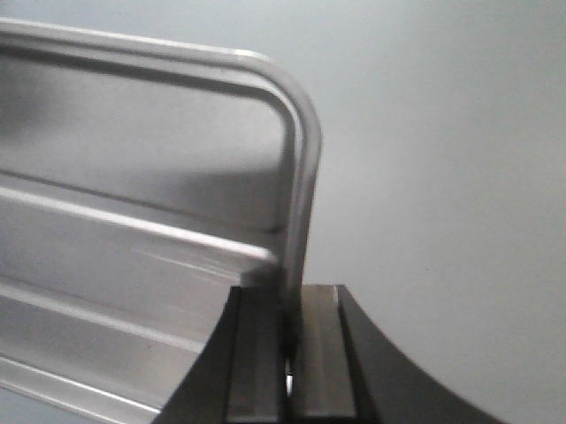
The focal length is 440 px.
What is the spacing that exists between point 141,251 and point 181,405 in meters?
0.067

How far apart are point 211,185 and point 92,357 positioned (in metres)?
0.083

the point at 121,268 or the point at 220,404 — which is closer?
the point at 220,404

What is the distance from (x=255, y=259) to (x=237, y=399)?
47 mm

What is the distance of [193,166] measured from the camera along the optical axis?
0.120m

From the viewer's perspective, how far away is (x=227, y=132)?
11.4 cm

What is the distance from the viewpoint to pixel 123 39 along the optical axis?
0.110m

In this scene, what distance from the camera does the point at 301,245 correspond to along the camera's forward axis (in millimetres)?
114

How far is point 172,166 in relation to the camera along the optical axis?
4.80 inches

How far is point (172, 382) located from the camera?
146mm

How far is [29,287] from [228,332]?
0.096m

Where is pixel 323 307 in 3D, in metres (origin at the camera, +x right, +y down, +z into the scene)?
(0.009, 0.027, 0.106)

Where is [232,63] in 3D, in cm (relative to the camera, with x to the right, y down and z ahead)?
(-1.2, -3.2, 10.3)

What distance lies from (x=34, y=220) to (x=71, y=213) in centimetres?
1.5

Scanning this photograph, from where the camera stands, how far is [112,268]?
0.135 metres

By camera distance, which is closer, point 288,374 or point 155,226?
point 288,374

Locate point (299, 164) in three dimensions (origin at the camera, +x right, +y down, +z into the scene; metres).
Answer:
(0.004, -0.008, 0.108)

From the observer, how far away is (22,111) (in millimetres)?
130

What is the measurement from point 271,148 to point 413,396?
0.065 meters

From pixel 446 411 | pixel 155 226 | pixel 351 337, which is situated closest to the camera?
pixel 446 411

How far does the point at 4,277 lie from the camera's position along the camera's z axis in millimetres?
154

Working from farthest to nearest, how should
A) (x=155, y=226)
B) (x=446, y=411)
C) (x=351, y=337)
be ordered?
(x=155, y=226), (x=351, y=337), (x=446, y=411)

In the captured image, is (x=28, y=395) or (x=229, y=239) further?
(x=28, y=395)
